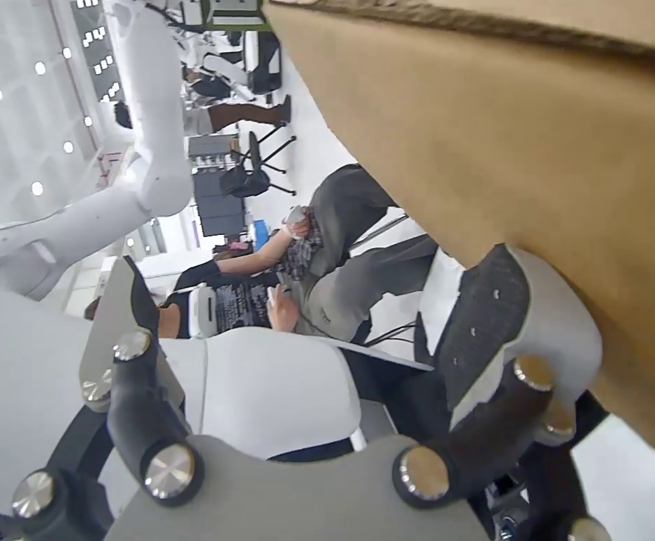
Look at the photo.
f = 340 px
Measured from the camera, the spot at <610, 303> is 7.7 cm away.
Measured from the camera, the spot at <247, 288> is 116.2 cm away.
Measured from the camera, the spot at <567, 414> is 7.6 cm away.
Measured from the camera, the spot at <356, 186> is 91.7 cm away.
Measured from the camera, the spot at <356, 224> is 95.1 cm away.
